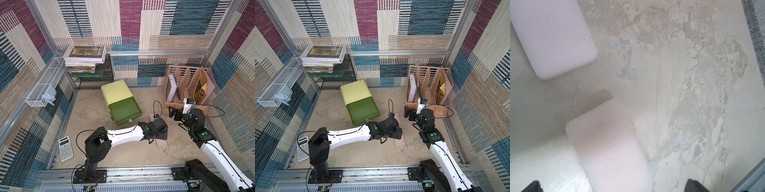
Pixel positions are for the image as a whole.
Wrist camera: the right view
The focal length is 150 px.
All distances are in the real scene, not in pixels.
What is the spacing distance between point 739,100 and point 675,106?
0.537 feet

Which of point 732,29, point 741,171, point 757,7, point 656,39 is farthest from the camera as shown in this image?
point 757,7

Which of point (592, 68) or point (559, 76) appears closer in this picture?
point (559, 76)

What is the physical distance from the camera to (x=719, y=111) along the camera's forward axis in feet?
0.963

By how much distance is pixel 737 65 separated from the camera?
0.334 m

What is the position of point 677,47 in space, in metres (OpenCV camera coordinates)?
(0.061, -0.071, 0.254)

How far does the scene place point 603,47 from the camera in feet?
0.617

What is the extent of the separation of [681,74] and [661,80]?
43 millimetres

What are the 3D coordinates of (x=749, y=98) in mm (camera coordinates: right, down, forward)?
(226, 7, 344)

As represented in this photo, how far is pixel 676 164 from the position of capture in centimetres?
23.3

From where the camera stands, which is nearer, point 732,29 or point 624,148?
point 624,148

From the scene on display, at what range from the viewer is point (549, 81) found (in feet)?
0.500

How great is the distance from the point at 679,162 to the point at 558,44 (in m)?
0.222

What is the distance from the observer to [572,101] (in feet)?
0.533

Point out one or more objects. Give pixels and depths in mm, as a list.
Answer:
- pale pink sponge (610, 157): 157 mm

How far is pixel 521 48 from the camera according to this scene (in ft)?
0.461

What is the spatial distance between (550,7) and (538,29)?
0.024 metres

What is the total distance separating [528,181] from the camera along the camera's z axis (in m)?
0.134
